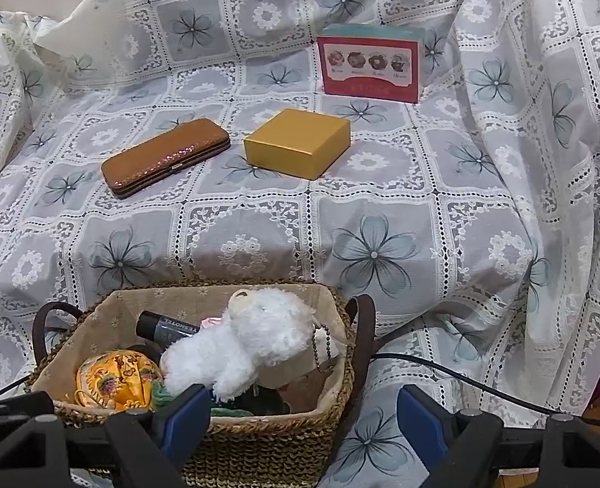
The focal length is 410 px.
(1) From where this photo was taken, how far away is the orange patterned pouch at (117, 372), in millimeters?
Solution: Depth: 293 millimeters.
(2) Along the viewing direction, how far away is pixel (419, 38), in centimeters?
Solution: Somewhere near 47.7 centimeters.
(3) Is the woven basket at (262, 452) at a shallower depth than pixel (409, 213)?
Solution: yes
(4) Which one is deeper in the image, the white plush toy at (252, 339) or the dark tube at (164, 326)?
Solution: My answer is the dark tube.
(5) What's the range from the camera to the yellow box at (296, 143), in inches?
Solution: Depth: 16.4 inches.
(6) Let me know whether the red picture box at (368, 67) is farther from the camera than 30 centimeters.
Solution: yes
